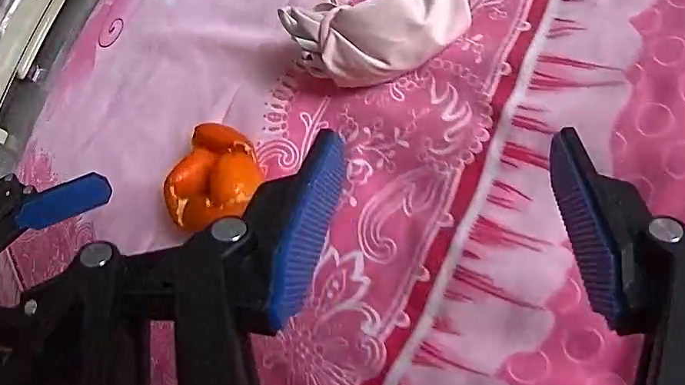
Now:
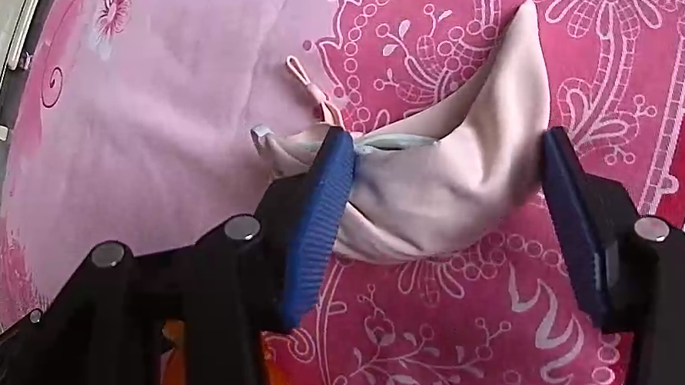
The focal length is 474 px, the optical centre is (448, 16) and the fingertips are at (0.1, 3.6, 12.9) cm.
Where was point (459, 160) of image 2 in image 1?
[412, 6]
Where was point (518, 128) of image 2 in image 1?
out of view
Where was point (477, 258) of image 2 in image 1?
[414, 77]
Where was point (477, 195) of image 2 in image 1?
[421, 26]
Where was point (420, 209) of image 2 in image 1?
[387, 36]
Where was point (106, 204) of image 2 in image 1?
[152, 100]
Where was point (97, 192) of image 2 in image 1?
[145, 93]
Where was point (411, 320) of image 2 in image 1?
[369, 119]
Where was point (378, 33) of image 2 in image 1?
out of view
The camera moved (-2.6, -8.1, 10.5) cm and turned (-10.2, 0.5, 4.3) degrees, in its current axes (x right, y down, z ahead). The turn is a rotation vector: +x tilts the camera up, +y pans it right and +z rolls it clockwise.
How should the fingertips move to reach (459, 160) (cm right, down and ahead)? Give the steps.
Same point in image 1: (412, 6)
Lens distortion: small
Without the rotation = (412, 6) rotated by (10.2, -0.5, -4.3) degrees = (403, -77)
Disparity in y = -77 - 160 = -237 px
Pixels from centre = -77 - 16 = -93 px
Depth = (focal length * move down - pixels from centre * move ahead) / disparity = (474 * (-8.1) - (-93) * 10.5) / (-237) = (-3839.4 - (-976.5)) / (-237) = -2862.9 / (-237) = 12.1 cm
Right of the camera = (x - centre x) * depth / focal length = (459 - 448) * 12.1 / 474 = 0.3 cm
Down from the camera = (y - centre y) * depth / focal length = (160 - 16) * 12.1 / 474 = 3.7 cm
Offset = (right, down, depth) - fingertips = (0.3, 3.7, 12.1) - (0.1, 3.6, 12.9) = (0.2, 0.1, -0.8) cm
If I closed now, would that point be between the fingertips? yes
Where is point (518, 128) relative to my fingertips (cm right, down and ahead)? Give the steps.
Same point in image 1: out of view, so can't triangulate
Estimated depth ≈ 12.0 cm
Right of the camera = (x - centre x) * depth / focal length = (518 - 448) * 12.0 / 474 = 1.8 cm
Down from the camera = (y - centre y) * depth / focal length = (128 - 16) * 12.0 / 474 = 2.8 cm
Offset = (right, down, depth) - fingertips = (1.8, 2.8, 12.0) - (0.1, 3.6, 12.9) = (1.7, -0.8, -0.9) cm
If I closed now, would that point be between the fingertips? yes
